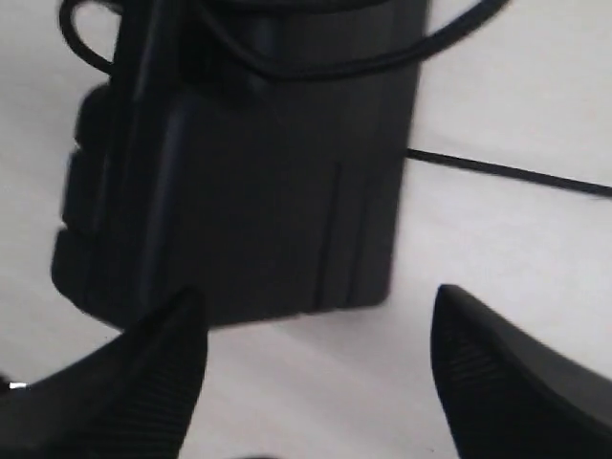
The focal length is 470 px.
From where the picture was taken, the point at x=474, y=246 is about 33.6 cm away.
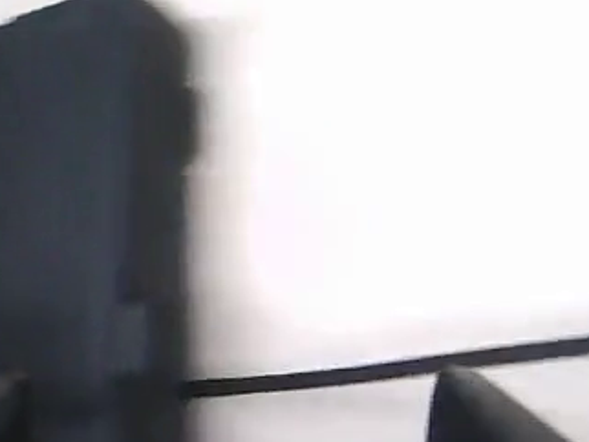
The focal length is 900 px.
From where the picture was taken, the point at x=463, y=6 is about 34.1 cm away.
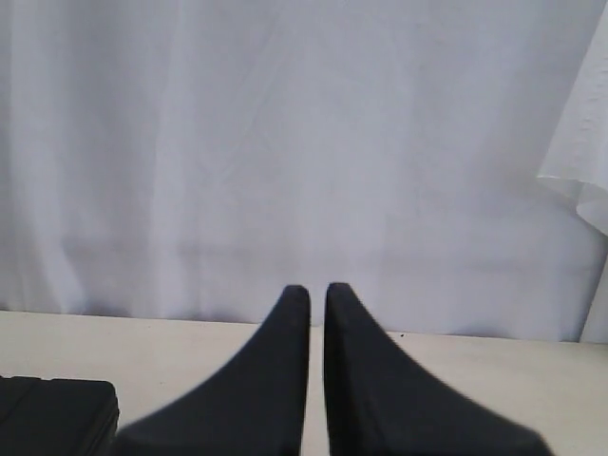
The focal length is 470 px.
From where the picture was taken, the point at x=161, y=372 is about 58.2 cm away.
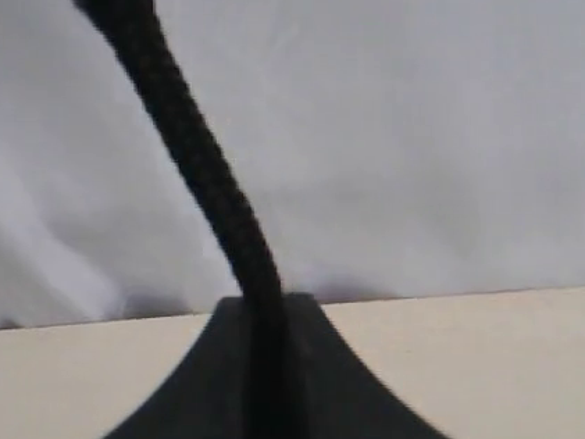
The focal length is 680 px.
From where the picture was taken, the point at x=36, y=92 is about 47.6 cm away.
